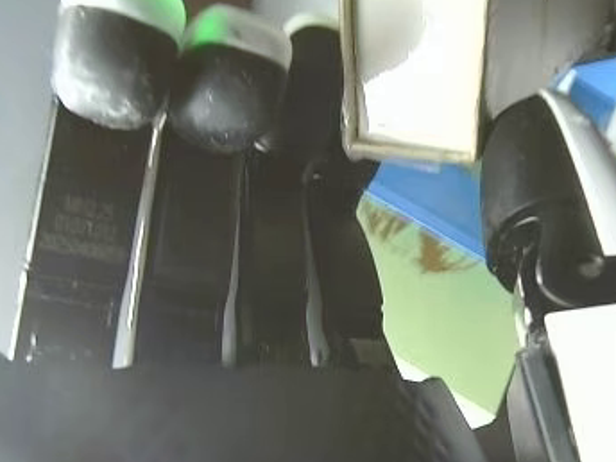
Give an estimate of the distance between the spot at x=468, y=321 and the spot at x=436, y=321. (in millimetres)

Straight line: 19 millimetres.

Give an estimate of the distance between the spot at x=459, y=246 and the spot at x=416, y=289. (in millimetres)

Straight line: 38 millimetres.

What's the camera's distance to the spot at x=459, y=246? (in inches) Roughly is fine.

12 inches.

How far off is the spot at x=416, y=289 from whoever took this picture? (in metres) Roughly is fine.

Roughly 0.30 metres from the viewpoint.

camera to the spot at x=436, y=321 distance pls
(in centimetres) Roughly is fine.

It's 29 centimetres away.

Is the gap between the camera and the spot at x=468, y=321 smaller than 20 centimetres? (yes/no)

no

